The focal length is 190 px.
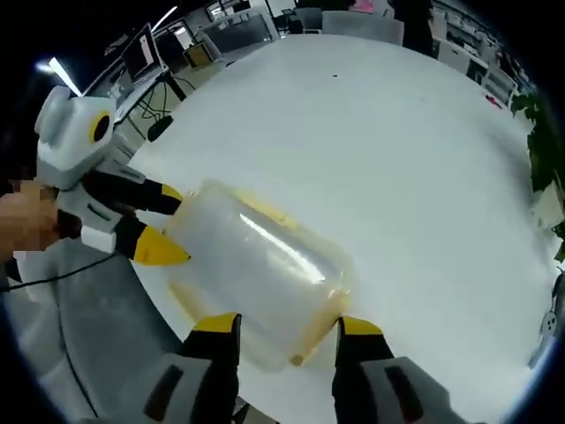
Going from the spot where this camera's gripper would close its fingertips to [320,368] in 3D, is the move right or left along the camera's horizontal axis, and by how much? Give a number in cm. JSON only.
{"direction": "right", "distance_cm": 3.0}

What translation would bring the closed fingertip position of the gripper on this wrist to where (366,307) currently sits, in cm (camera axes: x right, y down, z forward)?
(7.7, 3.3, 4.0)

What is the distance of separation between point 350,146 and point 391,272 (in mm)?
179

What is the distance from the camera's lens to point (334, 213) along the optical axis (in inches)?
8.38

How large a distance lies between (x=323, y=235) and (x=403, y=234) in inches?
3.76

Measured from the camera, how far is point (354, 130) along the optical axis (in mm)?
249

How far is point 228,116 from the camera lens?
34.7cm

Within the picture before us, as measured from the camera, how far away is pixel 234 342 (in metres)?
0.07

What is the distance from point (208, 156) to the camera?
0.31 meters

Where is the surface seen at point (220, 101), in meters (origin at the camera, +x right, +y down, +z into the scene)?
(-0.165, -0.322, 0.392)

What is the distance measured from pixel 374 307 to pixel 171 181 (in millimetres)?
393

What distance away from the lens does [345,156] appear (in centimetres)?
23.6

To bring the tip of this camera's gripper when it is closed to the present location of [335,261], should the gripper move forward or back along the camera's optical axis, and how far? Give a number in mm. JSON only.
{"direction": "forward", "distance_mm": 66}

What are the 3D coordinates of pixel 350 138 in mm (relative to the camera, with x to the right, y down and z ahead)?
(100, -128, 246)

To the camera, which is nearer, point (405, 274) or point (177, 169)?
point (405, 274)

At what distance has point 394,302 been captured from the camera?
0.528ft

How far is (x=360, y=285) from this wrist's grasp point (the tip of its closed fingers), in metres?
0.09

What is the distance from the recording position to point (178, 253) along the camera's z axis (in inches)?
5.28

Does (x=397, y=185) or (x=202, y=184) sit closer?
(x=397, y=185)

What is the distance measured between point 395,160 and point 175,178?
38.2cm

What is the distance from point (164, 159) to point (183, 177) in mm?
125

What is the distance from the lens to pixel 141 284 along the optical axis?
0.903 ft

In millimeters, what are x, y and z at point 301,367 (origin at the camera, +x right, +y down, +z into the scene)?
(20, 159, 160)

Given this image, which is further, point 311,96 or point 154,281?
point 311,96

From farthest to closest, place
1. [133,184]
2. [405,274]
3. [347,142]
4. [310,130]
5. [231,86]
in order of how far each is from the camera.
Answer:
[231,86] > [310,130] > [347,142] > [405,274] > [133,184]

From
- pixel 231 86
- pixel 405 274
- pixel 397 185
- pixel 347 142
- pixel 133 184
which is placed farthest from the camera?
pixel 231 86

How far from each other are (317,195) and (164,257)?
0.18 metres
